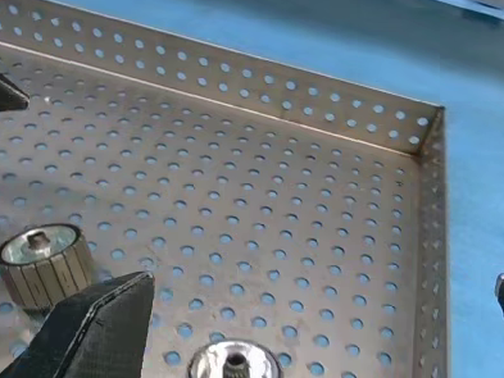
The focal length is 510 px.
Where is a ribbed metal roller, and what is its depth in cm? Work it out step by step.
Location: (46, 263)
Edges: (7, 285), (86, 245)
Size in pixels = √((86 − 7)² + (285 − 245)²) = 89 px
True size ≈ 3.3 cm
Depth = focal length × true size ÷ size in pixels = 510 × 3.3 ÷ 89 = 18.9 cm
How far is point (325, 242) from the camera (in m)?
0.265
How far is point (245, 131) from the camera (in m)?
0.325
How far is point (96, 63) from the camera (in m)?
0.341
